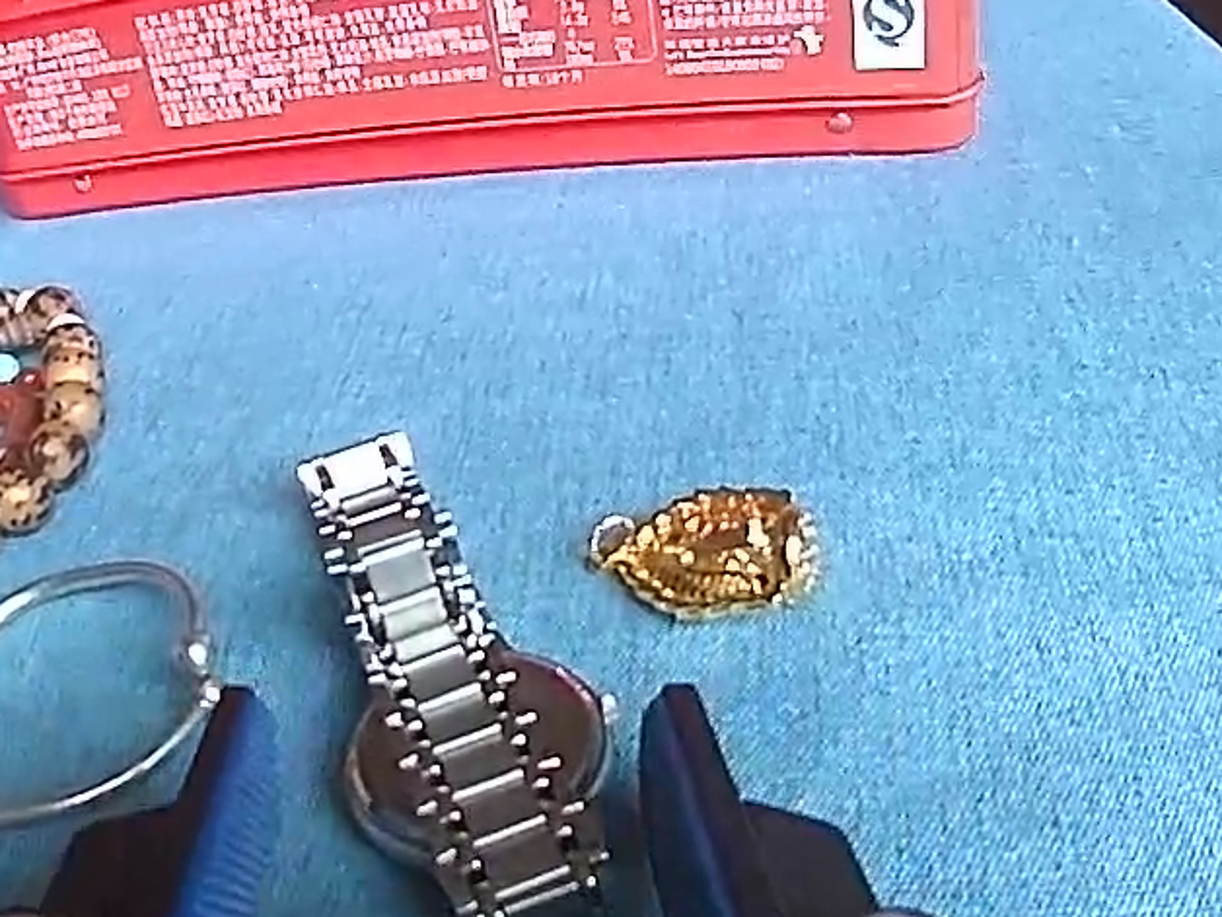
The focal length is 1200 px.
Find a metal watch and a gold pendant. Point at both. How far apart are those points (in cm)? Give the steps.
Metal watch: at (473, 768), depth ≈ 12.7 cm
Gold pendant: at (711, 555), depth ≈ 15.0 cm
Gap in the image plane ≈ 3.7 cm
Depth gap = 15.0 - 12.7 = 2.3 cm
Straight-line distance = sqrt(gap in the image plane^2 + depth gap^2) = sqrt(3.7^2 + 2.3^2) = 4.4 cm
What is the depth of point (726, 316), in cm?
20.3
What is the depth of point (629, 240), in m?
0.230
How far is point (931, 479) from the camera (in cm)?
16.1
